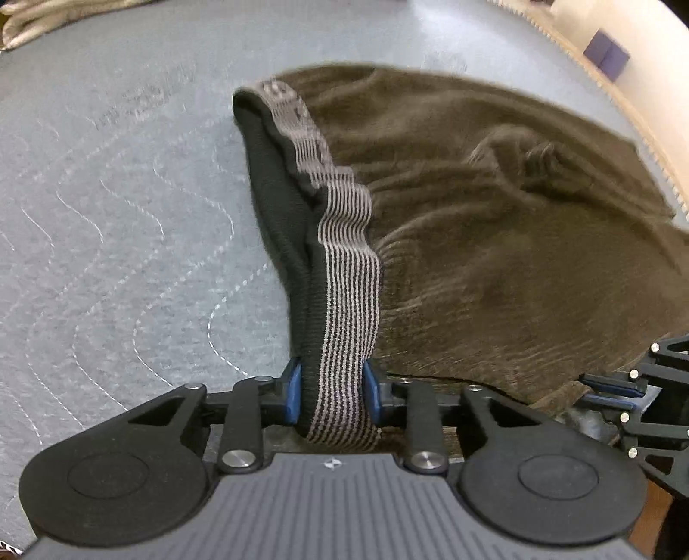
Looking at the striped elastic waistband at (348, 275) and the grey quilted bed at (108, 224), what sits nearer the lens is the striped elastic waistband.
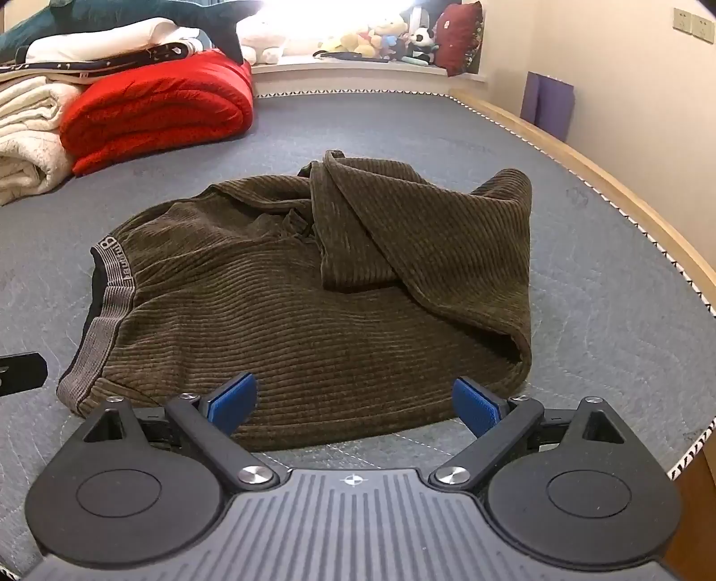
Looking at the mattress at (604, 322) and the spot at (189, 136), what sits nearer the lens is the mattress at (604, 322).
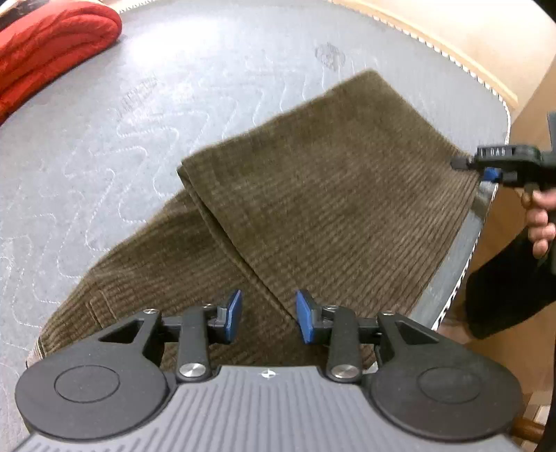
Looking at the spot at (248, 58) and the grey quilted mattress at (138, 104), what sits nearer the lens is the grey quilted mattress at (138, 104).
